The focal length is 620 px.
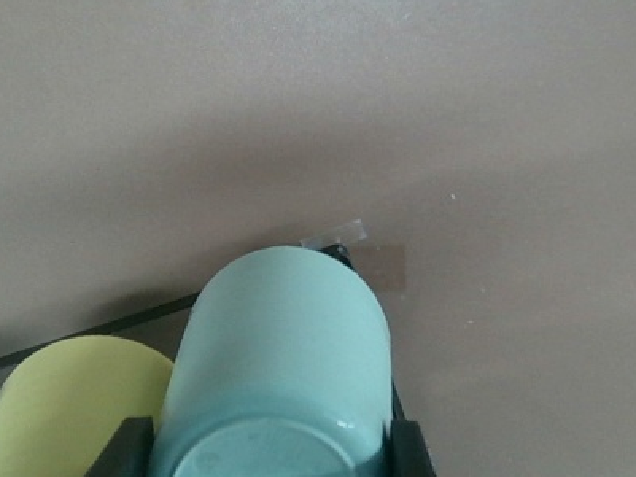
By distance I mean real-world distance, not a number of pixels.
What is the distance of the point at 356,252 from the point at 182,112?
0.333ft

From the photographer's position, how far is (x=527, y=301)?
0.300 metres

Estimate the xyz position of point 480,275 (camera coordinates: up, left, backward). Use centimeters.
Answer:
(-1.8, -7.8, -29.6)

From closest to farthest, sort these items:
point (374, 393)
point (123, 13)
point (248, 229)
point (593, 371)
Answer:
point (374, 393) < point (123, 13) < point (248, 229) < point (593, 371)

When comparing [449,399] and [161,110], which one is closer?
[161,110]

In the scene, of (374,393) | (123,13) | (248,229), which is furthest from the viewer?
(248,229)

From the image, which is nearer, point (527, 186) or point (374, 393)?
point (374, 393)

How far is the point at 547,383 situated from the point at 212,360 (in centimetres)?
22.1

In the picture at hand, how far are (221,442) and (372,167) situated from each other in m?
0.171

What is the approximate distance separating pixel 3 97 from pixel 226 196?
105mm

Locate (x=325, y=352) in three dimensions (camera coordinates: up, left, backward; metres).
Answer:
(-0.028, -0.002, -0.155)

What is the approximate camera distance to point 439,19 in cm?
26.3

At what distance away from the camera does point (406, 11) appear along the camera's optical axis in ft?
0.858

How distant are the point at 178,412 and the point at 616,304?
0.796ft

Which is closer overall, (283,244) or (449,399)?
(283,244)

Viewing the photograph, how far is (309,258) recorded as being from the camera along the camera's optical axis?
0.206m

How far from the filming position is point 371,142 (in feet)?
0.906

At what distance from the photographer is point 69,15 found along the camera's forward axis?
0.838ft

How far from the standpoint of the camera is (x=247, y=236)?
0.285 meters

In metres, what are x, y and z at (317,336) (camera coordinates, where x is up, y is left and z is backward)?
(-0.025, 0.000, -0.160)

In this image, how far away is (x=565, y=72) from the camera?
272 millimetres

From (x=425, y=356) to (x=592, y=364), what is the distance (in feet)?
0.282

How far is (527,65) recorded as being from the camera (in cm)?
27.0
